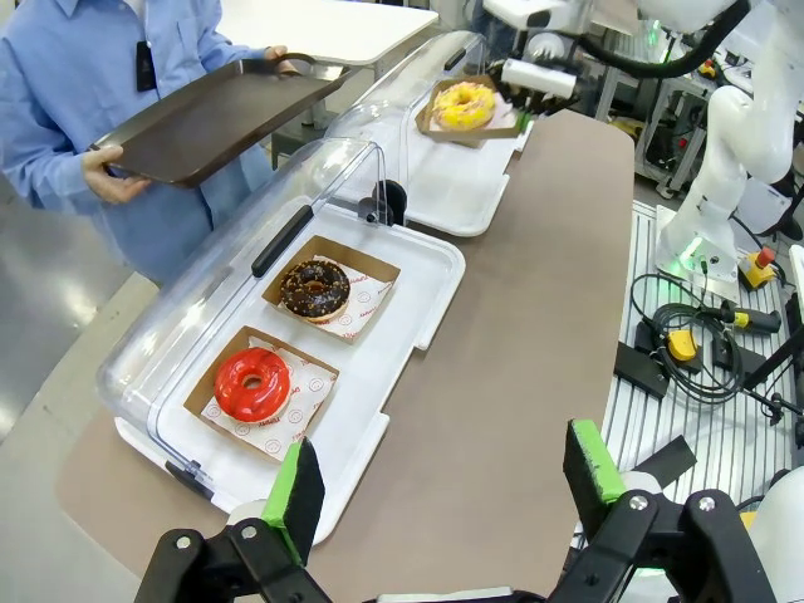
Question: Which way should I push the yellow donut at (465,106) to get it farther from the red-glazed donut at (253,382): right or left, from the camera's view?
Answer: right

Question: Does dragging the red-glazed donut at (253,382) leftward take it away from the middle of the image?
Answer: yes

